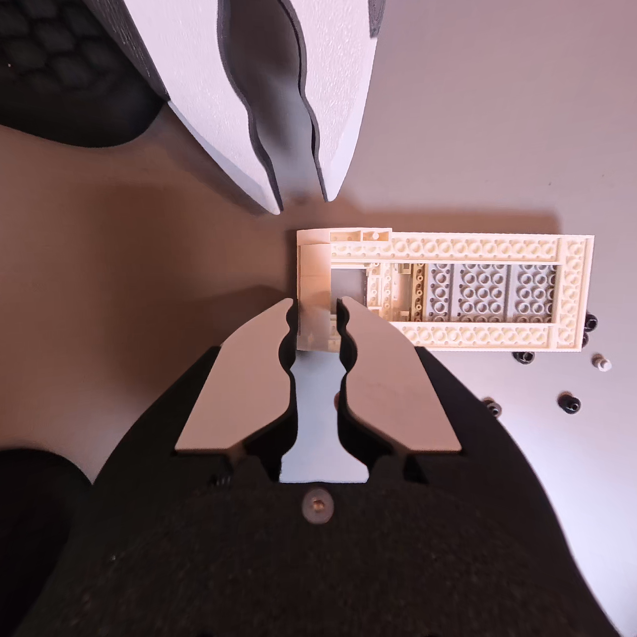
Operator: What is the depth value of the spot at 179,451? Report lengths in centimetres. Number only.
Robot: 6.2
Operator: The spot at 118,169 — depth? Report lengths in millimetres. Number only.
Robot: 150
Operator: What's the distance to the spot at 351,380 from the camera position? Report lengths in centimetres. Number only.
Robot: 8.1
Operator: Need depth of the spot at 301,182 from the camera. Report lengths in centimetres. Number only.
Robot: 15.3
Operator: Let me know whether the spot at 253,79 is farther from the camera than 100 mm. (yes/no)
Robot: yes
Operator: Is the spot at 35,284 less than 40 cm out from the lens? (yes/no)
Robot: yes
